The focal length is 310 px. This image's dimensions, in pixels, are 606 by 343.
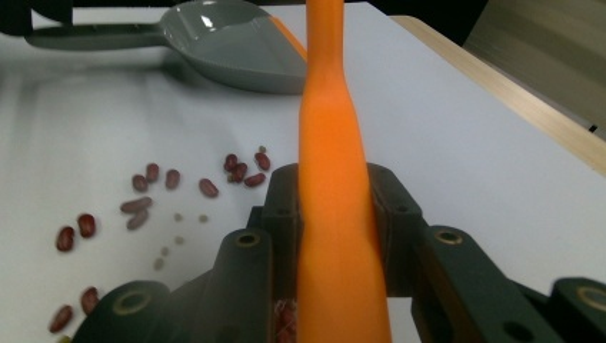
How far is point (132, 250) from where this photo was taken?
173 mm

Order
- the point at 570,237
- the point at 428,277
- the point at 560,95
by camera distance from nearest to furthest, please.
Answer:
the point at 428,277
the point at 570,237
the point at 560,95

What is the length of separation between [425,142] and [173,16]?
0.276 meters

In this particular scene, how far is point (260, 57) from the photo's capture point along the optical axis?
33.7 cm

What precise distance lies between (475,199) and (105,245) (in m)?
0.247

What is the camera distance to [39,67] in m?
0.286

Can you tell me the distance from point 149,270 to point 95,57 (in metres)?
0.251

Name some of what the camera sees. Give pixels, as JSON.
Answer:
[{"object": "handle", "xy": [336, 215]}]

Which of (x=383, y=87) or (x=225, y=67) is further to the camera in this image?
(x=383, y=87)

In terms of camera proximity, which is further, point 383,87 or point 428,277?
point 383,87

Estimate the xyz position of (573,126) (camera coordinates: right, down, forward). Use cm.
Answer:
(31.5, -5.1, 35.8)

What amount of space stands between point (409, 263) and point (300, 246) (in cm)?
2.6

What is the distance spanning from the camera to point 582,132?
0.349 metres

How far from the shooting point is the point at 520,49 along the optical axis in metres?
1.268

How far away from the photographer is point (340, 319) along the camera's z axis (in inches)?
2.53

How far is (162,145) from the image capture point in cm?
23.4

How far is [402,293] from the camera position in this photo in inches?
3.02

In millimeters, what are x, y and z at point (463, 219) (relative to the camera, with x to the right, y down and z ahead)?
(112, 34, 215)
